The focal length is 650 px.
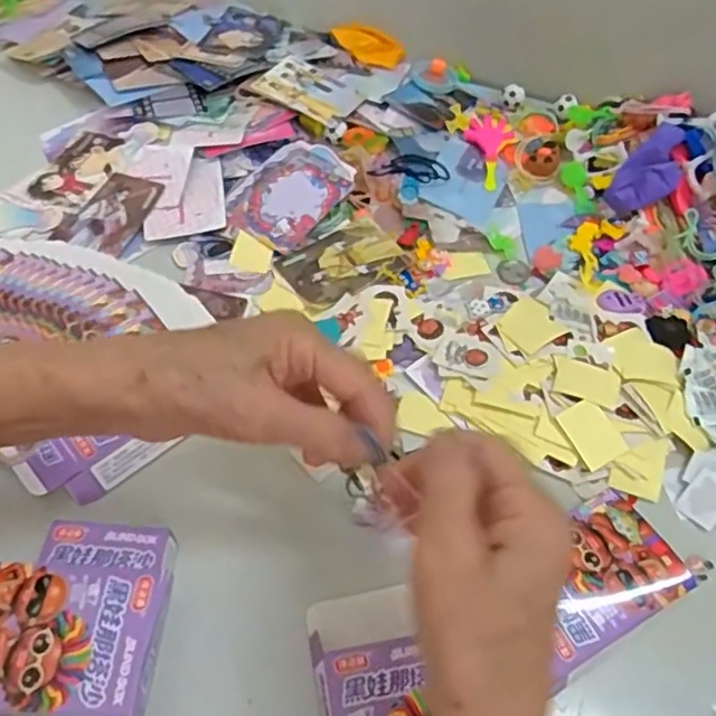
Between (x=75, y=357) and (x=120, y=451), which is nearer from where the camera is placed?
(x=75, y=357)

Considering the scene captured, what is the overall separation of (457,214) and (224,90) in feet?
0.772

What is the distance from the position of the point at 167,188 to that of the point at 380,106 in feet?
0.673

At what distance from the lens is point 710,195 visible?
0.492 metres

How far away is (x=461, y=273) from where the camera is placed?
49.5 cm

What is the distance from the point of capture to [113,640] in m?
0.303

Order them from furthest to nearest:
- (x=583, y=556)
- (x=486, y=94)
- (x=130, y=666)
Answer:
(x=486, y=94) → (x=583, y=556) → (x=130, y=666)

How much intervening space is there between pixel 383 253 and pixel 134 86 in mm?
280

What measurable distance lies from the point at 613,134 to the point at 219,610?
494 millimetres

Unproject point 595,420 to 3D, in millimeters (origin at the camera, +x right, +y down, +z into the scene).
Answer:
(149, 39, 407)

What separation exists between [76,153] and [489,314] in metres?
0.374

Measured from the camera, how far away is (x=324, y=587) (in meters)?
0.360

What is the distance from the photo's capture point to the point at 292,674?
13.42 inches

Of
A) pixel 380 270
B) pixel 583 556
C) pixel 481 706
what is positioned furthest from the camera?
pixel 380 270

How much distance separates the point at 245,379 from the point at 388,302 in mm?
216

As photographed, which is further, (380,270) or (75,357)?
(380,270)

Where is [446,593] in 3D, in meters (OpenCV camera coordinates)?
(0.030, 0.080, 0.222)

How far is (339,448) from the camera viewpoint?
281 millimetres

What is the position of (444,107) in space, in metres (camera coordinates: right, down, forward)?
(0.080, -0.230, 0.597)

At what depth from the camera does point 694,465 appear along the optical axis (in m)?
0.403

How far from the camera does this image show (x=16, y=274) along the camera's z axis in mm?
431

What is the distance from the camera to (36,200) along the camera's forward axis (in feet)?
1.731

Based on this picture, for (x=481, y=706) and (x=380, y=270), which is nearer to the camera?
(x=481, y=706)
